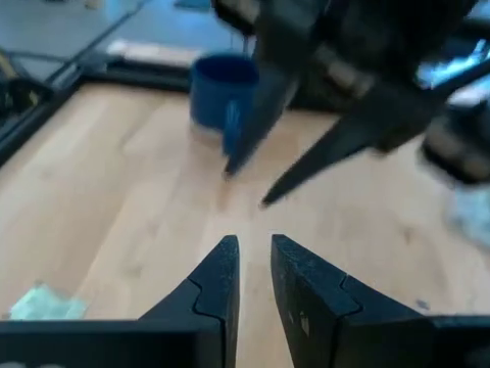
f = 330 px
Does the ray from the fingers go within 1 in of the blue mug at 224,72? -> No
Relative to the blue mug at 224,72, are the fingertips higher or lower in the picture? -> Lower
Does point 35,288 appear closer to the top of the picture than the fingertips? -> No
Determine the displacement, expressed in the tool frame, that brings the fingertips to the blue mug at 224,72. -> Left 0.3 in; up 1.9 in; forward 14.9 in
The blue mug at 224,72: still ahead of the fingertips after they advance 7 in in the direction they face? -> Yes
